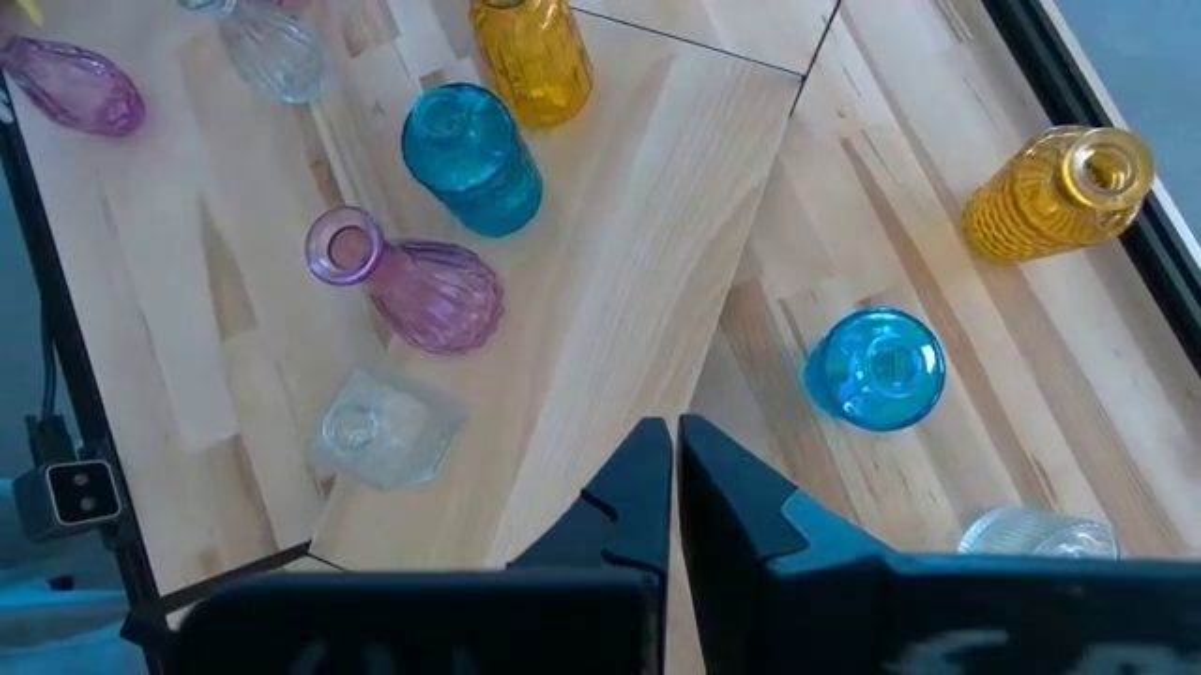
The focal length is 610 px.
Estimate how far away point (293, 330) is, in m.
0.454
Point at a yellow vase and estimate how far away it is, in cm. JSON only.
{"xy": [528, 30], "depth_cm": 32.4}
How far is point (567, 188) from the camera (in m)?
0.406
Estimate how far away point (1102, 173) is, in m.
0.331
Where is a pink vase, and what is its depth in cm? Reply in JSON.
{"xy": [81, 90], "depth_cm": 43.6}
